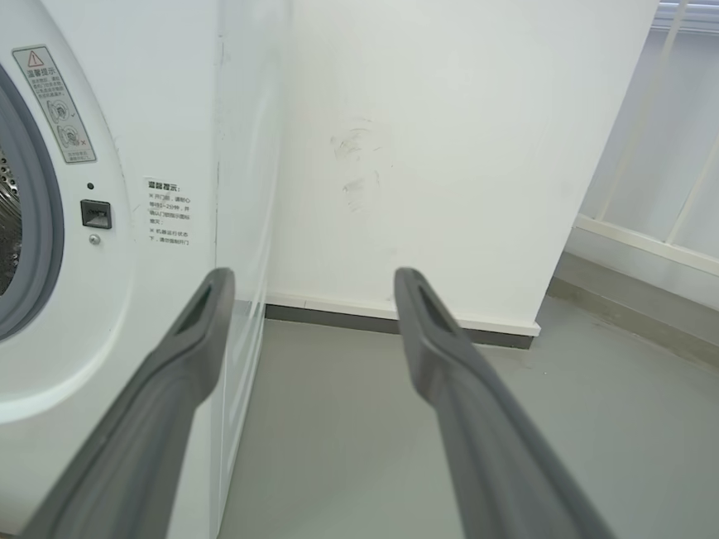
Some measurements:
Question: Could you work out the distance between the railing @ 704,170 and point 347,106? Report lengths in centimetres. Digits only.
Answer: 113.3

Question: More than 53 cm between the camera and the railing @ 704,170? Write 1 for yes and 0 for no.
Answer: 1

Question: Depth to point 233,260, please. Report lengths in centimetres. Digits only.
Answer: 38.1

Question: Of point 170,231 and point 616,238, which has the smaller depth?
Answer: point 170,231

